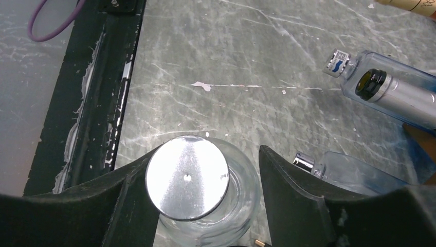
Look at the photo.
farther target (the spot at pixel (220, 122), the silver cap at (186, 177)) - The spot at pixel (220, 122).
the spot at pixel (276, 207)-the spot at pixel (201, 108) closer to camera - The spot at pixel (276, 207).
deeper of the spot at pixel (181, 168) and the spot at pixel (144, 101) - The spot at pixel (144, 101).
